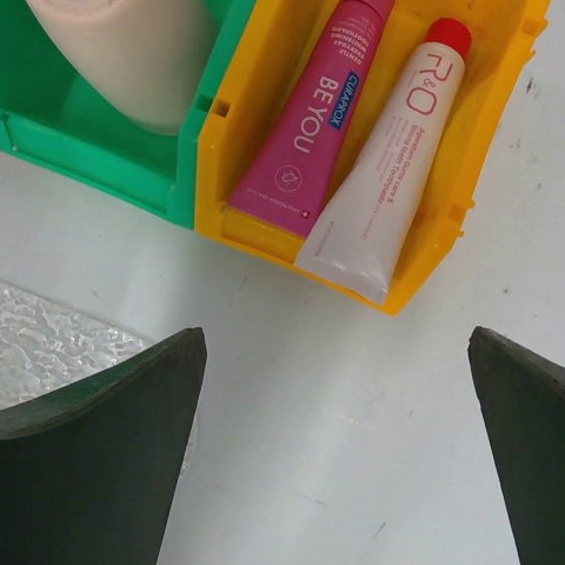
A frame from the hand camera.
Guess how far the white tube located at 351,250 is from the lens.
Answer: 0.228 metres
What forward distance along the gripper's axis separates the fingertips from the red cap located at 447,32?
Answer: 0.183 metres
What's the remaining forward stroke to the yellow plastic bin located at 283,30?
Answer: 0.147 metres
what's the forward distance to the magenta toothpaste located at 285,183 from the fingertips along the approach axis
Answer: 0.105 metres
Left or right of the gripper: the red cap located at 447,32?
Answer: right
